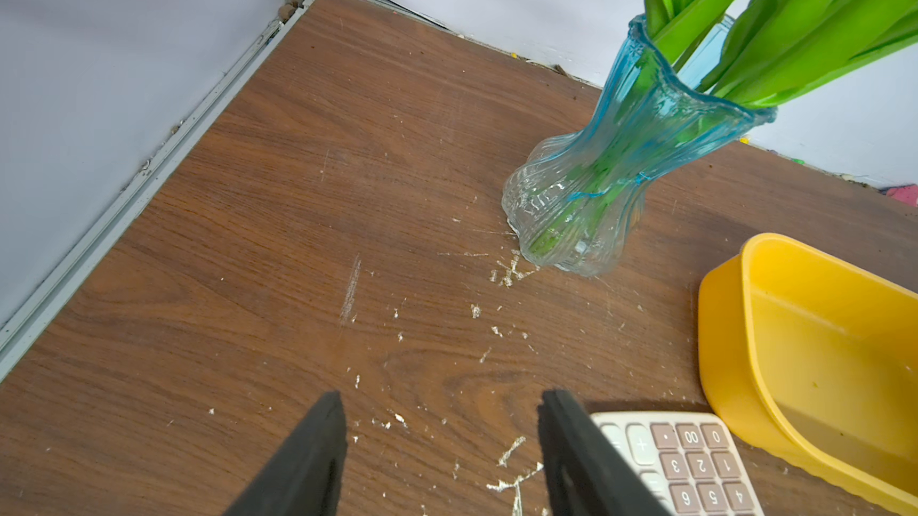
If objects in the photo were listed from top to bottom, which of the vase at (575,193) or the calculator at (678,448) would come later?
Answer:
the calculator
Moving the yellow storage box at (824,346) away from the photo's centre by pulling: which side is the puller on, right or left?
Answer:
right
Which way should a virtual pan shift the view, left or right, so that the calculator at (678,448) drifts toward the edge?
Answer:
left
